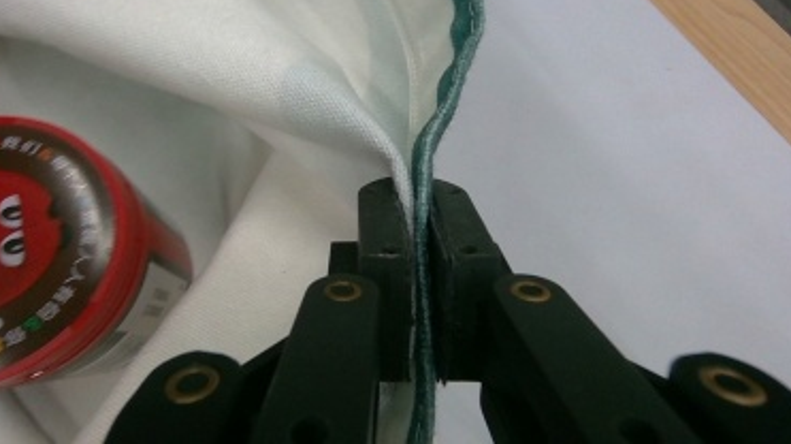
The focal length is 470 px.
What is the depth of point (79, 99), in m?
0.191
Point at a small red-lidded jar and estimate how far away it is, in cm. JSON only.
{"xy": [56, 270], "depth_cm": 10.4}
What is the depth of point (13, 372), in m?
0.098
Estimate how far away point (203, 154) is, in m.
0.191
